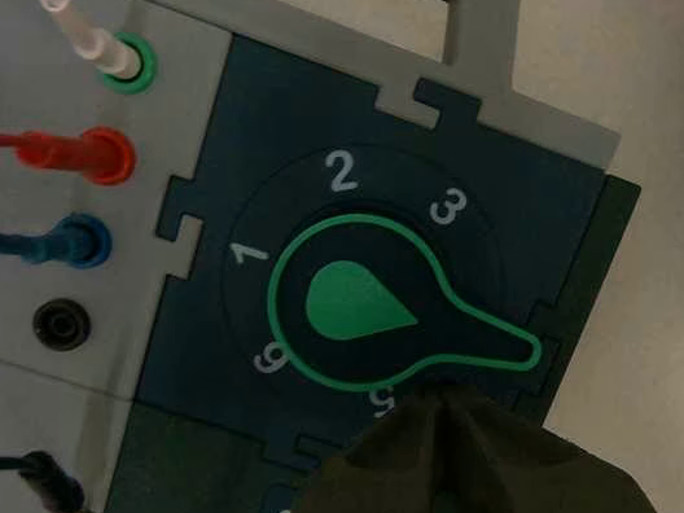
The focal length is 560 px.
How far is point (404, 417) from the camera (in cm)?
11.0
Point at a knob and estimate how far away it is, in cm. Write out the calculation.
Location: (354, 303)
Endpoints: (390, 219), (409, 376)
Span in pixels = sqrt((409 - 390)^2 + (376 - 219)^2) = 158 px
Real span ≈ 3.8 cm
Distance = focal length * real span / span in pixels = 560 * 3.8 / 158 = 13.5 cm
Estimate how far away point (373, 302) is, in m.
0.128
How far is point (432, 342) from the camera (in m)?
0.134
